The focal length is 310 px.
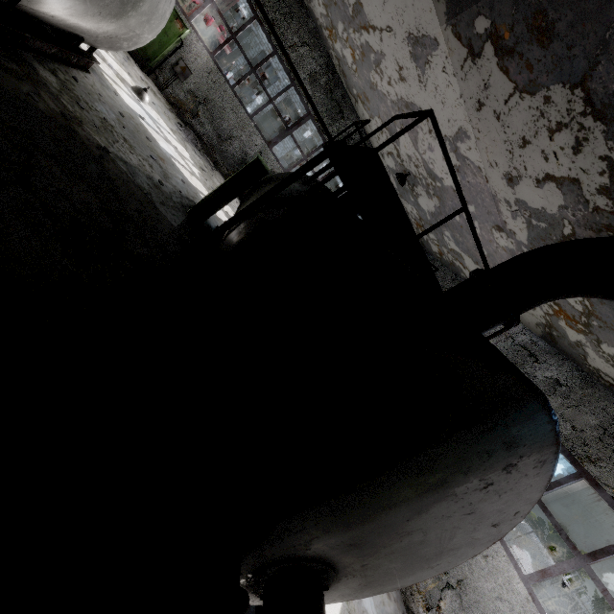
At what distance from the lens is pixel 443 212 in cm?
1145

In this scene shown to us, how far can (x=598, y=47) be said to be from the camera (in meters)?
3.71

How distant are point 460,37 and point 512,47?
1.36m

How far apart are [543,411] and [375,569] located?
2.39 m

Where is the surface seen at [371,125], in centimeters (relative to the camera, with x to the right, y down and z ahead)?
(282, -793, 1338)

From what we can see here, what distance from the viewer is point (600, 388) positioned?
802 centimetres

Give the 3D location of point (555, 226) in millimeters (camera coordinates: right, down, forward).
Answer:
(5053, -1626, 6230)

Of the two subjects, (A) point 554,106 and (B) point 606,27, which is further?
(A) point 554,106

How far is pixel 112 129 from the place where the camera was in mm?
7266

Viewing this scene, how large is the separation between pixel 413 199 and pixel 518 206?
733cm

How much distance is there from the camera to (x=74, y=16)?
5.49 metres

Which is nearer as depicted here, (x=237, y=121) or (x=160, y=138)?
(x=160, y=138)

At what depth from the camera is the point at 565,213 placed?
5.77m

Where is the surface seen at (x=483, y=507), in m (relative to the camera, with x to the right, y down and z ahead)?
(1.57, 1.78, 2.74)

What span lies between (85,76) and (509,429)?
10910mm

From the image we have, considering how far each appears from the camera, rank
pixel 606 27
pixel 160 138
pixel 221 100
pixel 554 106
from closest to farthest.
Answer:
pixel 606 27 < pixel 554 106 < pixel 160 138 < pixel 221 100

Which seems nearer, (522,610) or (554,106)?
(554,106)

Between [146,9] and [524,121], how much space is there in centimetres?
789

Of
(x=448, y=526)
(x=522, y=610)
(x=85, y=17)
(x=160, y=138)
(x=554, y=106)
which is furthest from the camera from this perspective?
(x=160, y=138)

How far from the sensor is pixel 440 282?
14.6 meters

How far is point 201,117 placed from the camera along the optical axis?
45.4 ft

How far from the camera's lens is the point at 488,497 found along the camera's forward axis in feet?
8.74

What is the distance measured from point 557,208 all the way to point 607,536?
104077 mm
